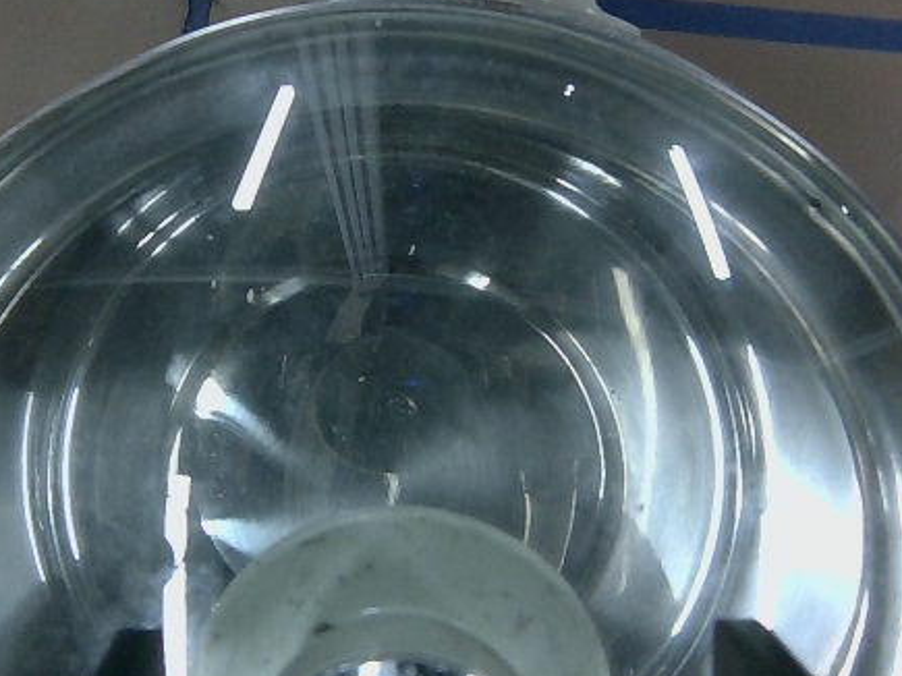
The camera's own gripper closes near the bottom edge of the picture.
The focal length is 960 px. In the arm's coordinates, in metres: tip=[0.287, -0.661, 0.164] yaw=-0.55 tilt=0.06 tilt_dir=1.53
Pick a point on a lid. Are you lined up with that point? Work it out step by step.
Lid: pixel (71, 415)
Going straight down, the gripper lands at: (433, 649)
Error right in the picture ≈ -0.081 m
Error up in the picture ≈ 0.029 m
Picture right, in the arm's axes = (cos(yaw), sin(yaw)) = (cos(-0.55), sin(-0.55)) = (0.853, -0.523)
Picture up, in the arm's axes = (-sin(yaw), cos(yaw)) = (0.523, 0.853)
Move = error right × picture right + error up × picture up = -0.081 × (0.853, -0.523) + 0.029 × (0.523, 0.853) = (-0.054, 0.067) m
Goal = tip + move = (0.287, -0.661) + (-0.054, 0.067) = (0.233, -0.594) m
Distance to move = √((-0.054)² + 0.067²) = 0.086 m
Lined up (within 0.02 m)? 0.086 ≥ 0.02, so no
